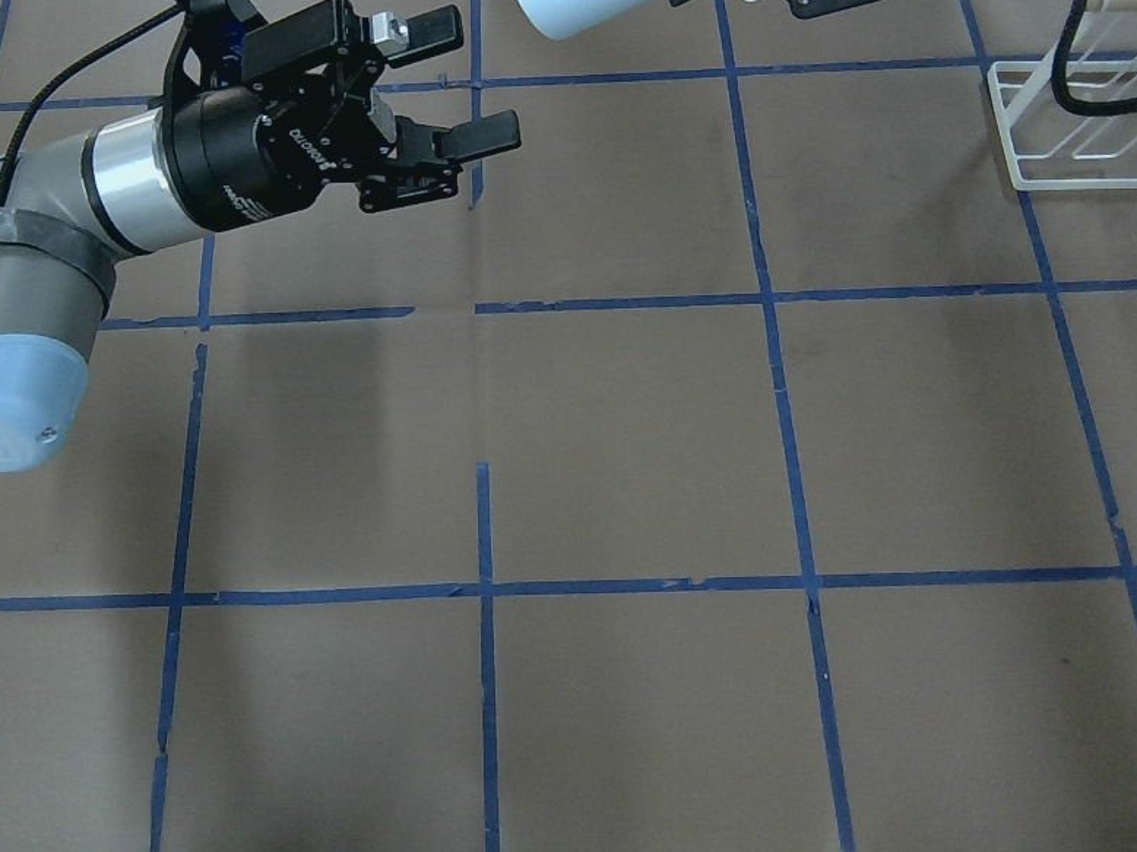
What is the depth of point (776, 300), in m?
0.87
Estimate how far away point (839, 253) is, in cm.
88.9
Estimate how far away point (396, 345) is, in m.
0.87
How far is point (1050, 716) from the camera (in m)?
0.73
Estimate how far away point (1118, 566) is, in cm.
77.0
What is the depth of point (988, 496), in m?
0.80
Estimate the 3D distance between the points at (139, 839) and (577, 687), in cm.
33.0
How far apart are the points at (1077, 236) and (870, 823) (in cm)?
51.9
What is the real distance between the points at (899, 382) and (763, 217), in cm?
18.2
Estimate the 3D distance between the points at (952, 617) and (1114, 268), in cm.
34.3
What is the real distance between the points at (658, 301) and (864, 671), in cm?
32.8
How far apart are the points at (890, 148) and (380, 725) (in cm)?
66.3
